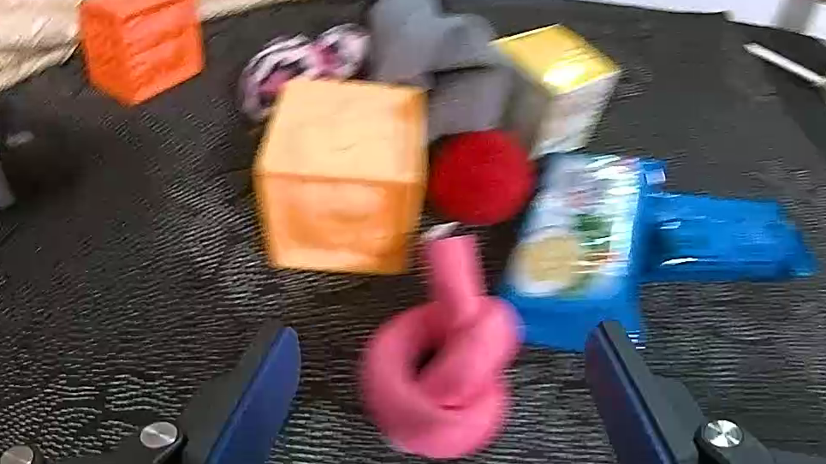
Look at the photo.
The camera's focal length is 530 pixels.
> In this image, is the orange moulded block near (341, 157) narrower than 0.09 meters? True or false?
true
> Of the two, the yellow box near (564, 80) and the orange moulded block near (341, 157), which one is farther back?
the yellow box
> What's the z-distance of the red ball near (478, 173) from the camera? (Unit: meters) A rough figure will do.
0.21 meters
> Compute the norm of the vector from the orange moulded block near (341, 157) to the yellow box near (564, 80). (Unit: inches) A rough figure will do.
4 inches
